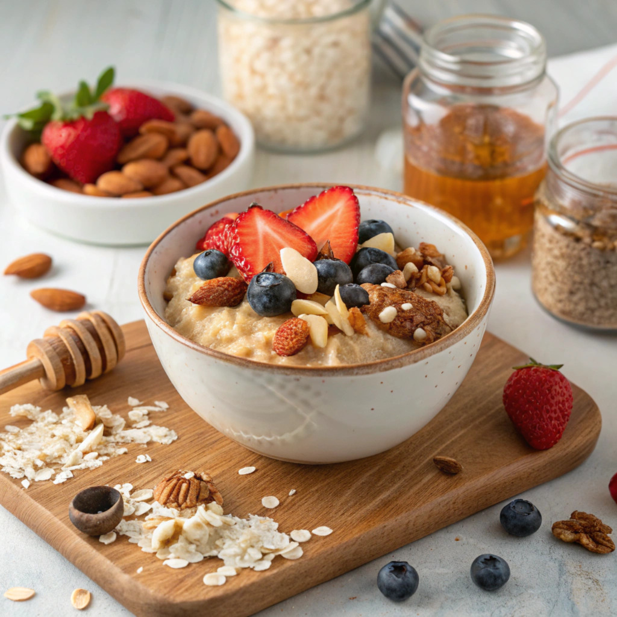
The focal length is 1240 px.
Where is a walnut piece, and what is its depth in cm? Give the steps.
Location: (186, 490)
Endpoints: (154, 490), (217, 490)
Size in the image = 217 − 154 = 63 px
True size ≈ 2.4 cm
Depth = focal length × true size / size in the image = 1240 × 2.4 / 63 = 47.2 cm
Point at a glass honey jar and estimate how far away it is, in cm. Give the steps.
Location: (480, 126)
Endpoints: (476, 15), (493, 257)
Size in the image = √((493 − 476)² + (257 − 15)²) = 243 px
True size ≈ 12.5 cm
Depth = focal length × true size / size in the image = 1240 × 12.5 / 243 = 63.8 cm
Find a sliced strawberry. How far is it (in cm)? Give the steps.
Location: (264, 241)
Endpoints: (229, 243), (312, 238)
Size in the image = √((312 − 229)² + (243 − 238)²) = 83 px
True size ≈ 3.3 cm
Depth = focal length × true size / size in the image = 1240 × 3.3 / 83 = 49.3 cm
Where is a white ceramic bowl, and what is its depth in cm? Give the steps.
Location: (322, 391)
Endpoints: (163, 364), (484, 327)
Size in the image = √((484 − 163)² + (364 − 327)²) = 323 px
True size ≈ 11.8 cm
Depth = focal length × true size / size in the image = 1240 × 11.8 / 323 = 45.3 cm
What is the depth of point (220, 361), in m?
0.435
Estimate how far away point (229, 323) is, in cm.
46.5
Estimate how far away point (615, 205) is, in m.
0.554
